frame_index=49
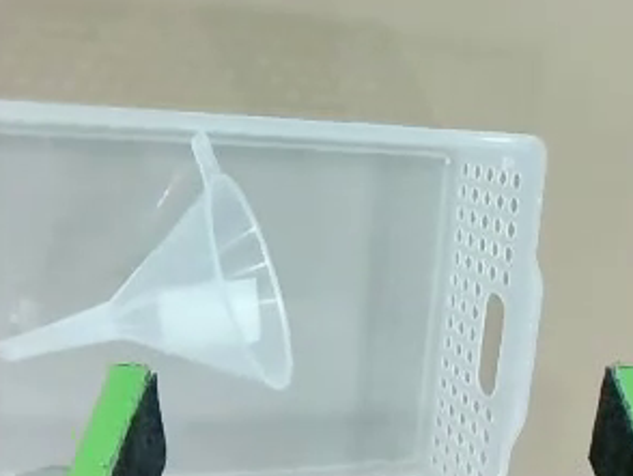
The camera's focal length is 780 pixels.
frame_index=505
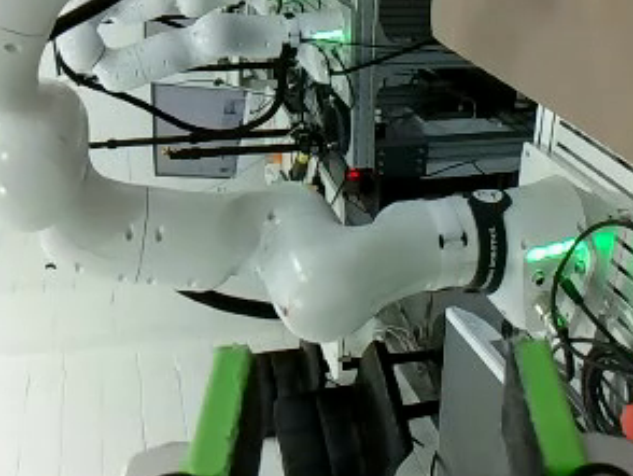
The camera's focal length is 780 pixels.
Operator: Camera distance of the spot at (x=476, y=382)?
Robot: Approx. 1.131 metres.
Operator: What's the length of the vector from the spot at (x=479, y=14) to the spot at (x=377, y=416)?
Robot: Approx. 1.937 metres.
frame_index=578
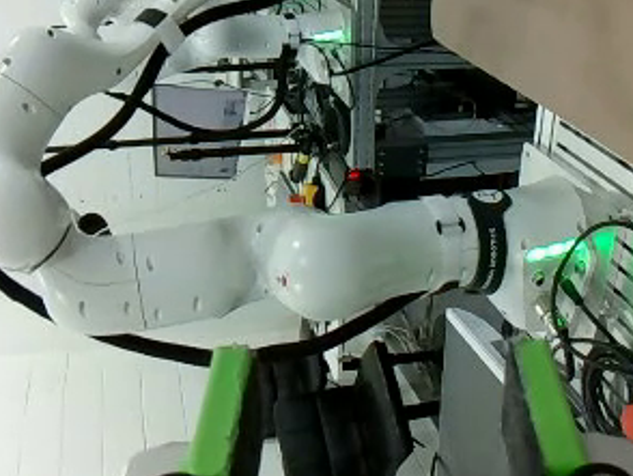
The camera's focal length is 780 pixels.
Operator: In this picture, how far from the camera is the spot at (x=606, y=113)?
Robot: Approx. 0.632 metres.
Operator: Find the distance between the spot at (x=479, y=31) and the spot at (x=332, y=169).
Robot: Approx. 1.214 metres.
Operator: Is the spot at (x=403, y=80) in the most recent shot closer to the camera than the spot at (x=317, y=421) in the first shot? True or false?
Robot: False.
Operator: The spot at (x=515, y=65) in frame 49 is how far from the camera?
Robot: Approx. 0.417 metres.
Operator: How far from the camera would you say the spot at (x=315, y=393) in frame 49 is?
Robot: Approx. 0.420 metres.
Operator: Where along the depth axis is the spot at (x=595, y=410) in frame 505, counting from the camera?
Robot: Approx. 0.886 metres.
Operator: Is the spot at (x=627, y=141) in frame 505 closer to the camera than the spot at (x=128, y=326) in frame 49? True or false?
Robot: False.
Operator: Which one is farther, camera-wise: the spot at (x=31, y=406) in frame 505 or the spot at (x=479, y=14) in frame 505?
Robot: The spot at (x=31, y=406) in frame 505.
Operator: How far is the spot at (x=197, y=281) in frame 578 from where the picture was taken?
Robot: Approx. 0.799 metres.
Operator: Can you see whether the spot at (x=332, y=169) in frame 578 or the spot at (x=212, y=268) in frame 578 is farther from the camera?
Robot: The spot at (x=332, y=169) in frame 578.
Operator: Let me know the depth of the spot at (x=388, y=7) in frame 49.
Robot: Approx. 0.392 metres.
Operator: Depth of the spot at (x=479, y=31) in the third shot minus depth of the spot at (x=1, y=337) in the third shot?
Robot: Approx. -2.676 metres.
